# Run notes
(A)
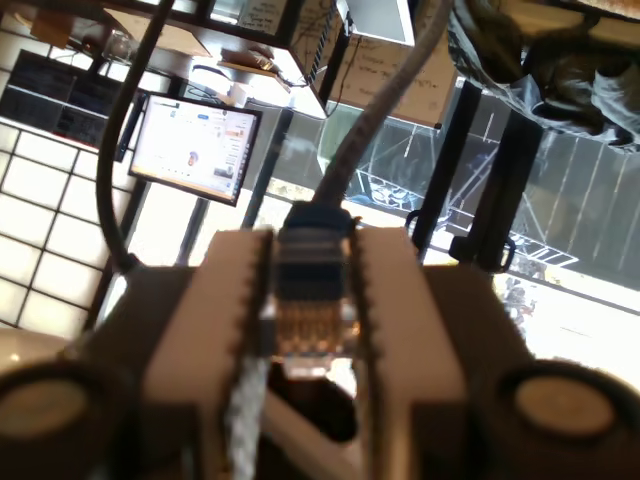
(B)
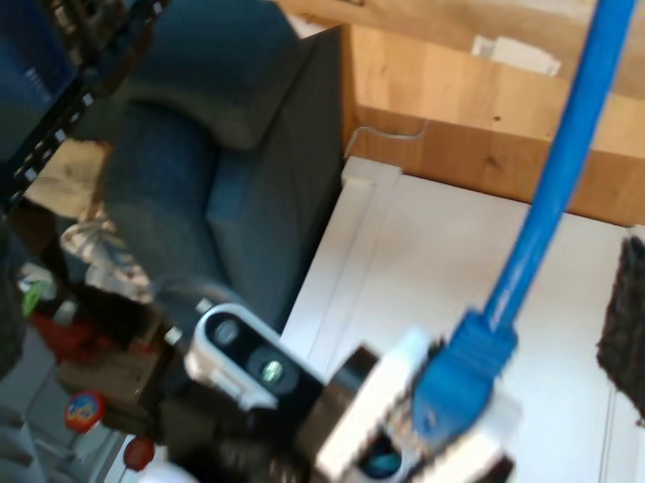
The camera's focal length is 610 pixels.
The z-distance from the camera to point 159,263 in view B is 1.2 metres.
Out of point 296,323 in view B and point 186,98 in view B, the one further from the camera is point 296,323 in view B.
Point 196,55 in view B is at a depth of 1.1 metres.
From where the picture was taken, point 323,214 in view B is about 2.0 metres away.
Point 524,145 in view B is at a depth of 1.7 metres.
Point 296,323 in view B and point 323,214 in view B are 0.4 metres apart.
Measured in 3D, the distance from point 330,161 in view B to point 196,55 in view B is 0.8 metres.
